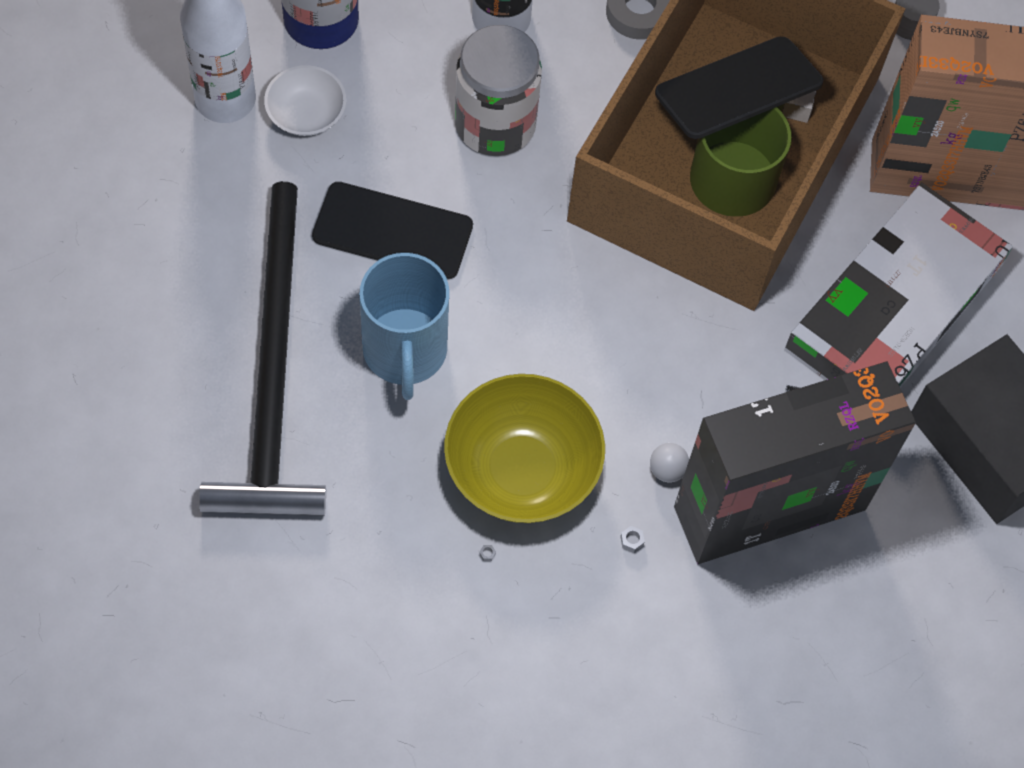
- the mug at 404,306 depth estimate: 1.9 m
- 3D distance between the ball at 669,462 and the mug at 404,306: 0.3 m
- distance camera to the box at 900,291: 1.9 m
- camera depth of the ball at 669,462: 1.8 m
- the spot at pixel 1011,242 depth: 1.9 m
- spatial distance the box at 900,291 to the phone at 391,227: 0.5 m
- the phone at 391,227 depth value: 1.9 m
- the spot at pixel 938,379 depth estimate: 1.8 m
